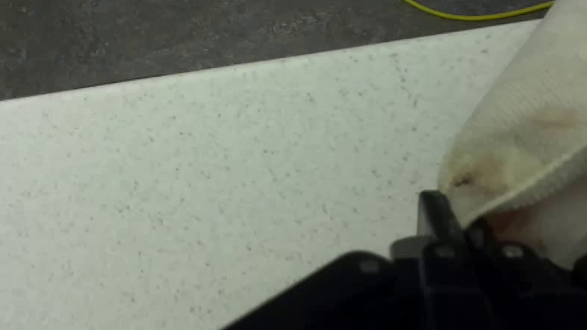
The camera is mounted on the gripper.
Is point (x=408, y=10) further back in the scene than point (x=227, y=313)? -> Yep
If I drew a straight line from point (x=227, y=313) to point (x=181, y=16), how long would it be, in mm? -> About 1096 mm apart.
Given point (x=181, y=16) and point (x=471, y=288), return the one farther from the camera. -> Point (x=181, y=16) is farther.
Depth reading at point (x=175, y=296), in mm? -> I'd say 322 mm.
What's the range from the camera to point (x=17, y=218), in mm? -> I'd estimate 350 mm.
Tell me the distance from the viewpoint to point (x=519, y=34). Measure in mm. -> The depth is 248 mm.
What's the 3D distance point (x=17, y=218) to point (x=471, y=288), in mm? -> Close to 317 mm.
